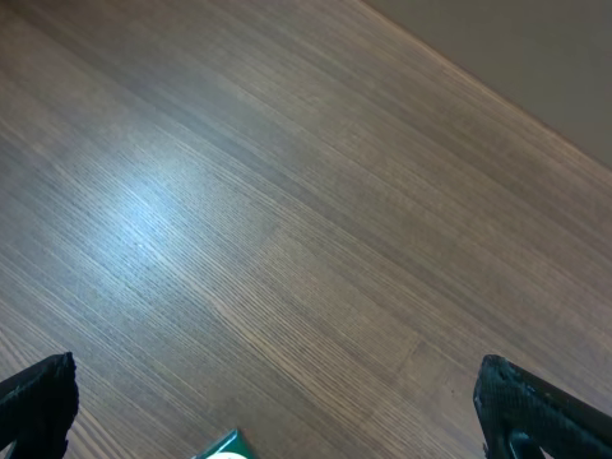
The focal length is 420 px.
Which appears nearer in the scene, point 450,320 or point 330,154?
point 450,320

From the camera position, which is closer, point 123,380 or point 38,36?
point 123,380

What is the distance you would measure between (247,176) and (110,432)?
0.823 feet

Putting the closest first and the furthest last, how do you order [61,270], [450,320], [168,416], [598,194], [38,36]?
[168,416], [61,270], [450,320], [38,36], [598,194]

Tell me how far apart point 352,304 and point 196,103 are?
255 mm

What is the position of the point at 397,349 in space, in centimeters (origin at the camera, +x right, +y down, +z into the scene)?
(8.0, 10.7, 37.1)

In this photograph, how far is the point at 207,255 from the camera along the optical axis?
1.224ft

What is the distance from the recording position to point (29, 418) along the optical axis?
0.07 meters

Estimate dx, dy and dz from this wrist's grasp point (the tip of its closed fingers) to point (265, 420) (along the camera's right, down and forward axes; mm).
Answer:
(-26, 122, 242)

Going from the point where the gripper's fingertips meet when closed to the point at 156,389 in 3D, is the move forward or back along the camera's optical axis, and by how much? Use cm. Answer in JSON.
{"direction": "forward", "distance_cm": 23.6}

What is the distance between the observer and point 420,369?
369 millimetres

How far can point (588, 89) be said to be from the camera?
41.7 cm

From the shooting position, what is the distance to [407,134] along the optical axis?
447 millimetres

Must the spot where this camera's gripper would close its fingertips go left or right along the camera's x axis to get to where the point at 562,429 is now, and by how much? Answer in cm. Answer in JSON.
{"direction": "right", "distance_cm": 4.9}

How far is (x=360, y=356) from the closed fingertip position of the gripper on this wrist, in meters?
0.29

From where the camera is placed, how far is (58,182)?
1.224ft

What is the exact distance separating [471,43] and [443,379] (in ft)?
1.14

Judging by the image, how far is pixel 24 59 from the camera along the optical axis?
410 mm

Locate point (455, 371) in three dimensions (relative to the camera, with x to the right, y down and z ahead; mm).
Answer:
(131, 126, 373)

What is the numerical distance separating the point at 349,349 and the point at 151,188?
23.7 centimetres

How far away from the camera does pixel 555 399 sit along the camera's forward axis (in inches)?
2.90

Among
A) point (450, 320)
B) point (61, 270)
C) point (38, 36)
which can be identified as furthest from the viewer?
point (38, 36)

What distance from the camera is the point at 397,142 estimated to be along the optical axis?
442 mm

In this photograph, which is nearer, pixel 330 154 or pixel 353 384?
pixel 353 384

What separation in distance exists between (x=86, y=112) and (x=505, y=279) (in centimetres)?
44.4

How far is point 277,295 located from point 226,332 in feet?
0.18

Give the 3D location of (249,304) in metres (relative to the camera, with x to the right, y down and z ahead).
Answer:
(-0.051, 0.066, 0.365)
